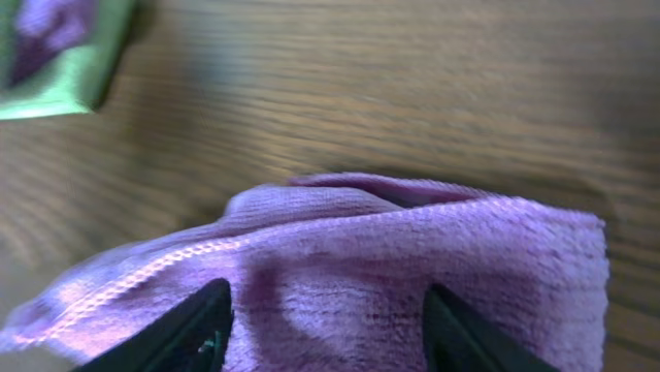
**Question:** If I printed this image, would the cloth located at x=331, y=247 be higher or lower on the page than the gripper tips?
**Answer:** Higher

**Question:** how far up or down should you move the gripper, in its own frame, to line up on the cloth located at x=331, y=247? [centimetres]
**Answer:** Up by 1.7cm

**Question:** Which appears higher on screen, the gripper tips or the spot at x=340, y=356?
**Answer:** The gripper tips

